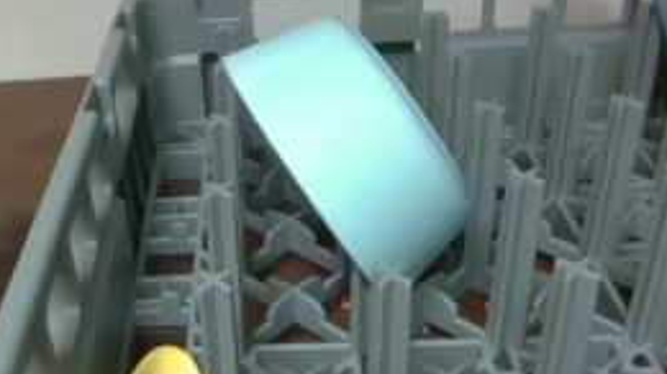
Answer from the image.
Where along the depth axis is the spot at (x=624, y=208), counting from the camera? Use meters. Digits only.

0.377

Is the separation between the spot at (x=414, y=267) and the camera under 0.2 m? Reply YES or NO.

NO

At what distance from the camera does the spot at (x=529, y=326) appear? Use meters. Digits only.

0.345

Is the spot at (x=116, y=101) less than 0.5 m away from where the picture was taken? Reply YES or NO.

YES

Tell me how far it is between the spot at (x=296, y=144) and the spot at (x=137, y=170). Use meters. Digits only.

0.135

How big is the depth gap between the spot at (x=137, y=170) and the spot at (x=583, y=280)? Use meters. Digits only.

0.143

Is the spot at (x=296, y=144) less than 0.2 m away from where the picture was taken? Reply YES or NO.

NO

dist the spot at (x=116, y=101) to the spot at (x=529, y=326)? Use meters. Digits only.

0.200

